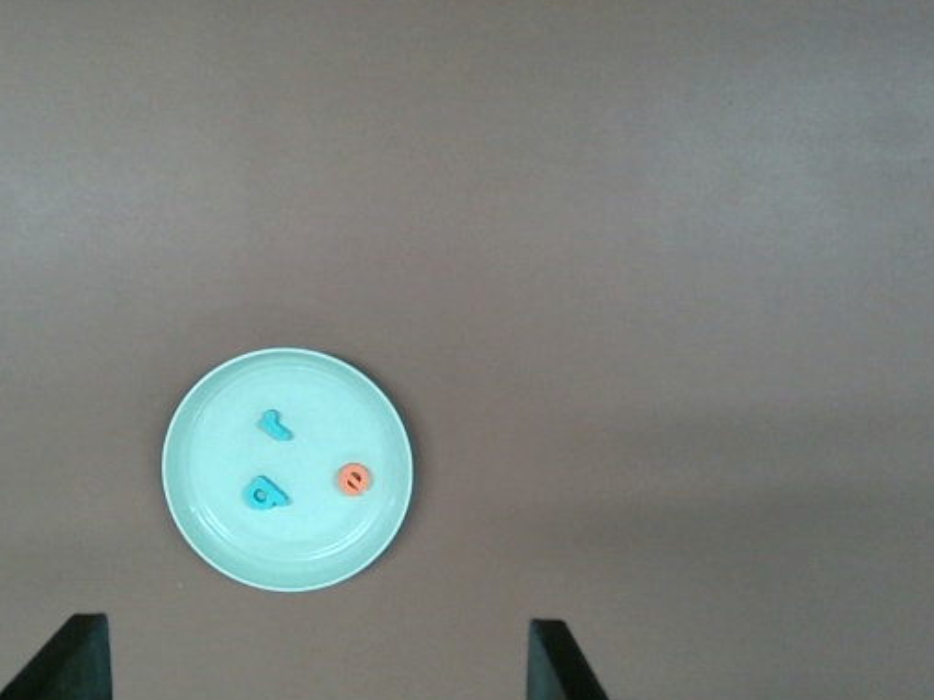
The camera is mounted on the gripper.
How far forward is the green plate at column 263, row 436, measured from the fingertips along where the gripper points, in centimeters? 41.5 cm
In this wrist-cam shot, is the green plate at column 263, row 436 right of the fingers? No
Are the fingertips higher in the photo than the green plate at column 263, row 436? No
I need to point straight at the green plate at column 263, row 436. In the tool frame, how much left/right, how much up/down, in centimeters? Left by 7.3 cm, down by 3.8 cm
